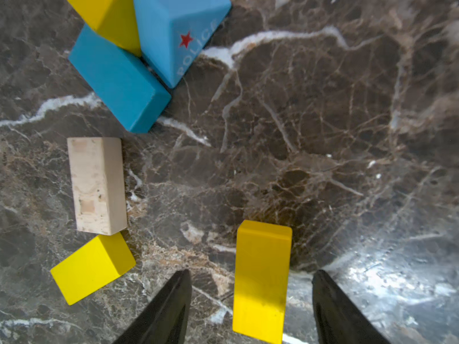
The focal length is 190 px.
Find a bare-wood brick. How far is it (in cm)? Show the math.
Position in the image: (97, 186)
Opposite edges: (93, 137), (101, 234)
Apparent span = √((101 - 93)² + (234 - 137)²) = 97 px
Actual span ≈ 5.9 cm
Distance = focal length × actual span / apparent span = 190 × 5.9 / 97 = 11.6 cm
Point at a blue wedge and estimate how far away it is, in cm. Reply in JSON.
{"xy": [179, 38], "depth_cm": 9.3}
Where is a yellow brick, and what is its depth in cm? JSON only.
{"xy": [260, 280], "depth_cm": 9.3}
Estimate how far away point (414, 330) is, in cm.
10.0
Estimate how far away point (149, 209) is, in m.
0.132
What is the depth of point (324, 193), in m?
0.103
